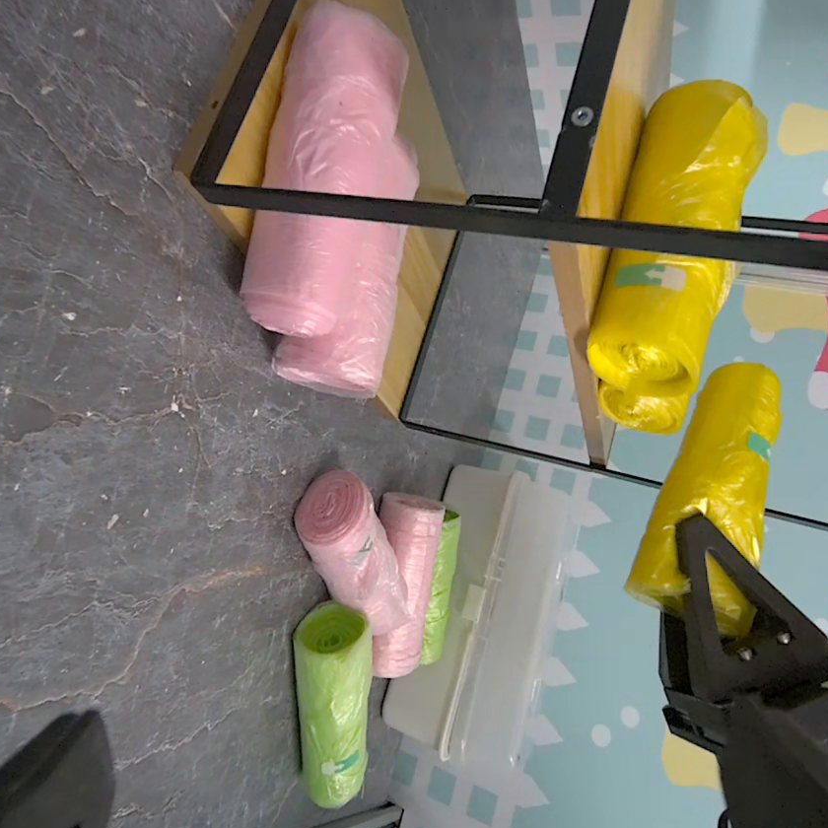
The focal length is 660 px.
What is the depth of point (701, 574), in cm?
34.2
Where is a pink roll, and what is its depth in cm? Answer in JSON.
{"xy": [335, 520], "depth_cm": 41.9}
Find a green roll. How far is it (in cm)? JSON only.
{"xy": [329, 640], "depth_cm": 46.1}
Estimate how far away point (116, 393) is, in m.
0.28
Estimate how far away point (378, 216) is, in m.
0.24
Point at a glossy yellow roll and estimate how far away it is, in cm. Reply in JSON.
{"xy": [717, 476], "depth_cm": 36.5}
